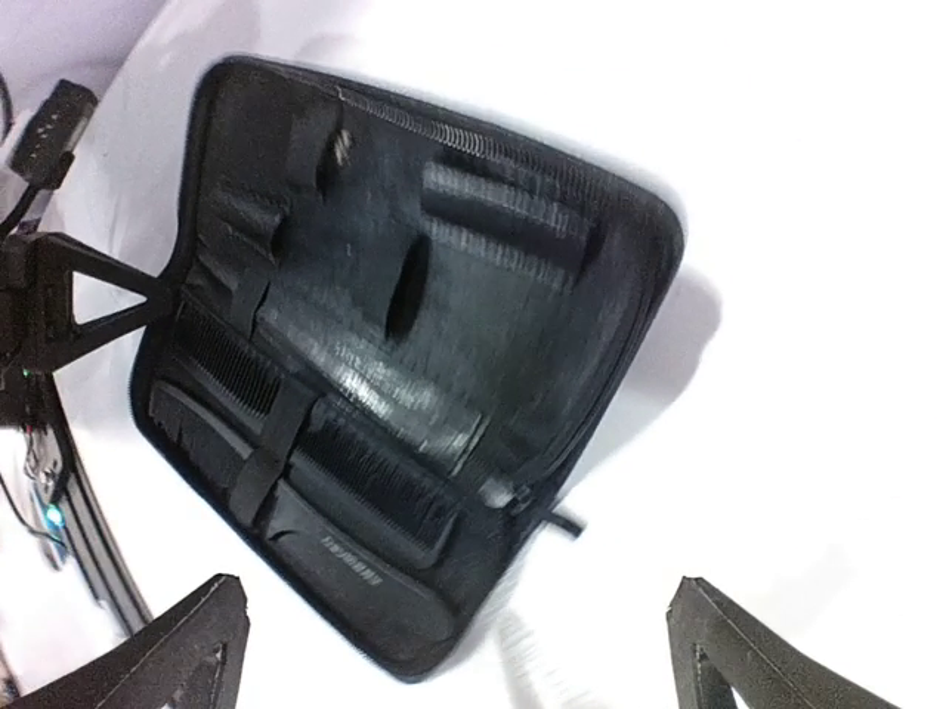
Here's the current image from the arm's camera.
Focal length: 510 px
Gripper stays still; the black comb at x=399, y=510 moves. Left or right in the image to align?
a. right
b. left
a. right
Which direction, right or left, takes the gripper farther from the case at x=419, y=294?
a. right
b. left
a. right
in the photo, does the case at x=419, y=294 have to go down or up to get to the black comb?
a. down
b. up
a. down
